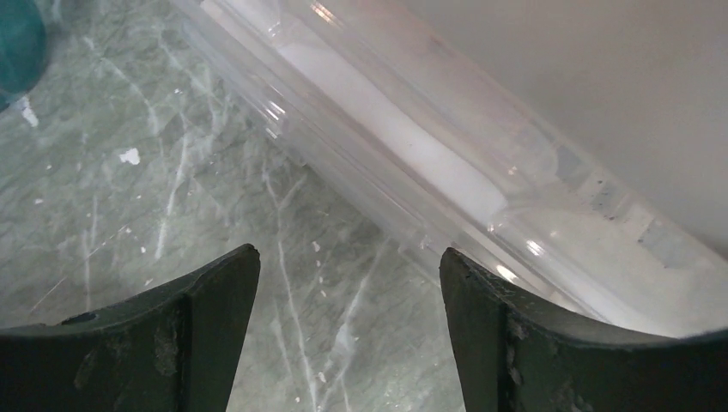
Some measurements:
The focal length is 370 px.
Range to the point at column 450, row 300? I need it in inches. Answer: 5.2 in
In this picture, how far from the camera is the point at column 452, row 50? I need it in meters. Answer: 0.264 m
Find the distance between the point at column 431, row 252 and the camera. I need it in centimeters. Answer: 23.9 cm
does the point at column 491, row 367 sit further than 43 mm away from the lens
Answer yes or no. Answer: Yes
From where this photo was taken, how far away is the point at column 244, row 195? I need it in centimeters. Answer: 24.3 cm
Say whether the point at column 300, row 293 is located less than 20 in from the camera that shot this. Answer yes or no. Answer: Yes
